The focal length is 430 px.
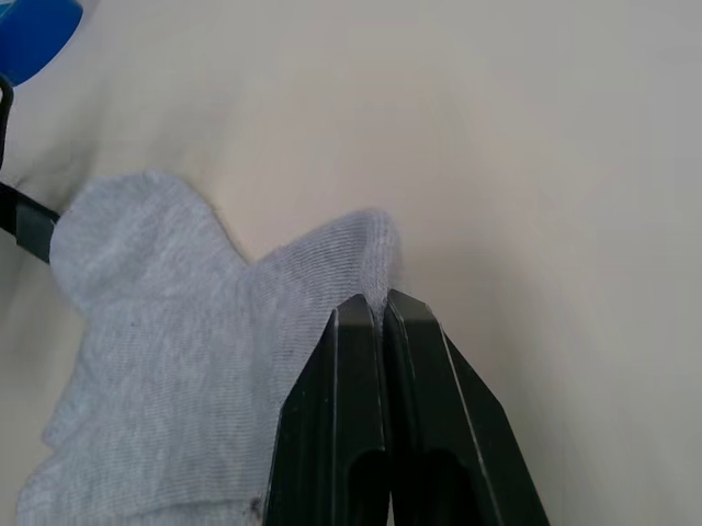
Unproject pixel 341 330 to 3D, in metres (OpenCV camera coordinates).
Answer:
(-0.001, 0.012, 0.074)

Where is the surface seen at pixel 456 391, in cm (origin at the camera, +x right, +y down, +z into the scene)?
(1.6, 2.0, 6.4)

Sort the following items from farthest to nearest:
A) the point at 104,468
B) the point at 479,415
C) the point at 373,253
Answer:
the point at 104,468 > the point at 373,253 > the point at 479,415

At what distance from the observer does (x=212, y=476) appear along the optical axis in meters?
0.126

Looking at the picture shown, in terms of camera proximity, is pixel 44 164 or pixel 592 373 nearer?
pixel 592 373

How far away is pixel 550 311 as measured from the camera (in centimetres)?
12.4

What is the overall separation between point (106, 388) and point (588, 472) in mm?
172

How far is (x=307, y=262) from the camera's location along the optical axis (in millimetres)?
120

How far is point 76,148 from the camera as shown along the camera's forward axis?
1.035ft

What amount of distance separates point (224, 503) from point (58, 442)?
102 mm

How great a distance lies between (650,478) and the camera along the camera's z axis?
3.92 inches

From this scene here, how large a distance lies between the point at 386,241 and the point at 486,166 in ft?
0.228

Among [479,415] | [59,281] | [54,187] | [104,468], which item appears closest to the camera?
[479,415]

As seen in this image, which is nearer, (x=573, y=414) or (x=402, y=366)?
(x=402, y=366)

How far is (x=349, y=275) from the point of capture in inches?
4.23

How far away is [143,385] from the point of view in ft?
0.533

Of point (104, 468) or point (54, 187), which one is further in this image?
point (54, 187)

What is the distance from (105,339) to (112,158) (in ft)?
0.504

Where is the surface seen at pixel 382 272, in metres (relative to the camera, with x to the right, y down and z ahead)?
(0.007, 0.003, 0.095)

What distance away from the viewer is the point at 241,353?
0.142 meters

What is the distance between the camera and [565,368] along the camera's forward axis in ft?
0.381

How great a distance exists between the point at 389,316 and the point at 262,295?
0.072m

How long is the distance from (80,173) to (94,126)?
0.141 feet
